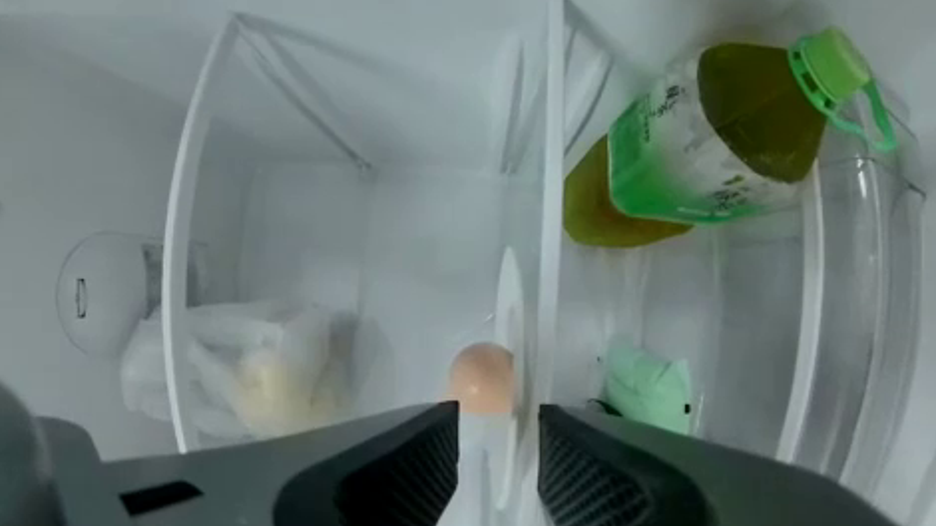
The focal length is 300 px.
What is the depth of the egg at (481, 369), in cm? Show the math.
Real span ~ 3.5 cm
Opposite edges: (481, 343), (481, 413)
Span in pixels = 413 - 343 = 70 px
Distance from the camera = focal length * real span / span in pixels = 300 * 3.5 / 70 = 15.0 cm
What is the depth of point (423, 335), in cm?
39.9
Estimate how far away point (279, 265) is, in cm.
38.2
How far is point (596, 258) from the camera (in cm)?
40.4
